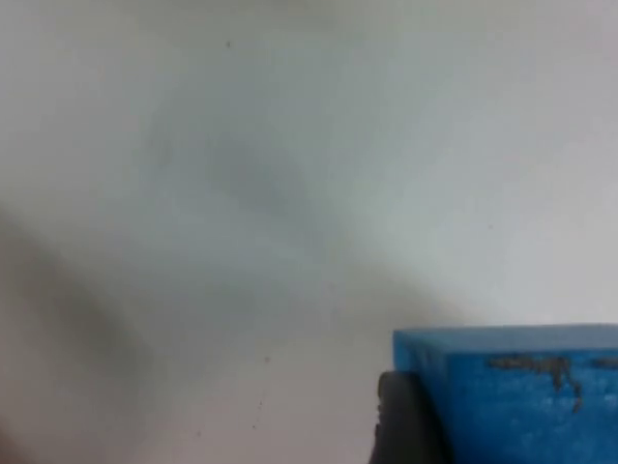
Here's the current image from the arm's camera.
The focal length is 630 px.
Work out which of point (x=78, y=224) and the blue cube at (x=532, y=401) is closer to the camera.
The blue cube at (x=532, y=401)
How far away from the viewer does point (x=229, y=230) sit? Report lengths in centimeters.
19.5 centimeters
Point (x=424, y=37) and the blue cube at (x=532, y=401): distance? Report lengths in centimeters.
13.7 centimeters
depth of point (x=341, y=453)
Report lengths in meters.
0.192 meters
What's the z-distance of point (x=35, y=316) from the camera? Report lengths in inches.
7.5 inches
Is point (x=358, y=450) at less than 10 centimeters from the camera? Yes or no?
No
